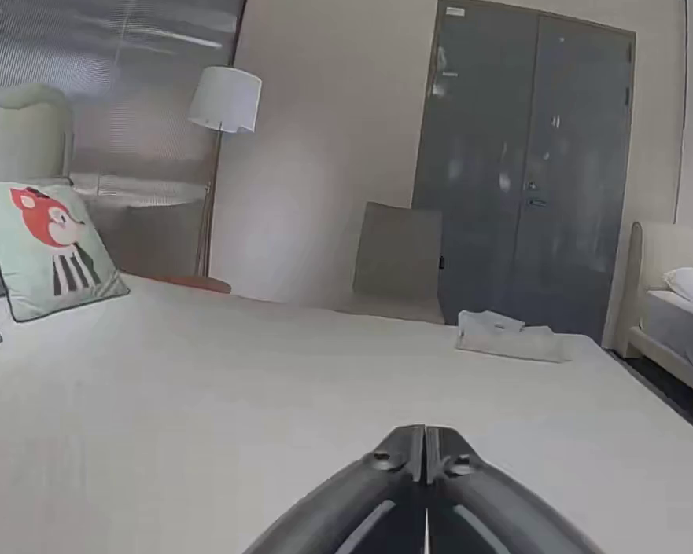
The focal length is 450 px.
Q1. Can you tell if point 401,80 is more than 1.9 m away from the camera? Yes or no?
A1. Yes.

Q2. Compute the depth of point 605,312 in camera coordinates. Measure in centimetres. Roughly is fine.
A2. 274 cm.

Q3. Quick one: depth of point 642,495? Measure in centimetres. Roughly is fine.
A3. 48 cm.

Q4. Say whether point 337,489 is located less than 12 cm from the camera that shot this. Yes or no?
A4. Yes.

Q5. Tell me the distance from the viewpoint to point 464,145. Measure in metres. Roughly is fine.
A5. 2.73 m.

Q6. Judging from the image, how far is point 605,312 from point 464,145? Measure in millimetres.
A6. 1525 mm.

